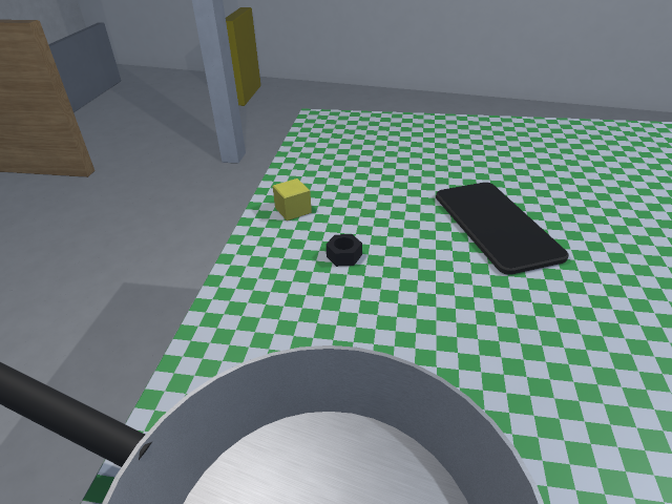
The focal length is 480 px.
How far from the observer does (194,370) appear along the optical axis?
0.391m

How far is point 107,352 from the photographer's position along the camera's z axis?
1236 mm

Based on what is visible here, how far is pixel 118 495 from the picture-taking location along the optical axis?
0.270 m

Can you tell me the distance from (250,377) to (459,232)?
0.970 ft

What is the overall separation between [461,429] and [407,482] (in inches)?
1.89

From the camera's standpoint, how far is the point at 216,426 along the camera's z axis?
0.327m

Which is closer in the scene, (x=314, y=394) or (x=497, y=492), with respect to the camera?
(x=497, y=492)

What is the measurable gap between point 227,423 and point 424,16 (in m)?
2.551

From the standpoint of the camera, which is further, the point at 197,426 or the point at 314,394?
the point at 314,394

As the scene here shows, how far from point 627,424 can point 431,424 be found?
14.4cm

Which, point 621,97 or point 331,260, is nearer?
point 331,260

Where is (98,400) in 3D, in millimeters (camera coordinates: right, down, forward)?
(-551, 345, 1121)

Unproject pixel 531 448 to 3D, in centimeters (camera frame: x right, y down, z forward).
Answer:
(13.4, 13.4, 33.0)

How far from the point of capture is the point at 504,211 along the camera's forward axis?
547 mm

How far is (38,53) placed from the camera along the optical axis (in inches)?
66.02

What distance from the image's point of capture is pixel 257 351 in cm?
40.5

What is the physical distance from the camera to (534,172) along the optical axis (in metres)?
0.633
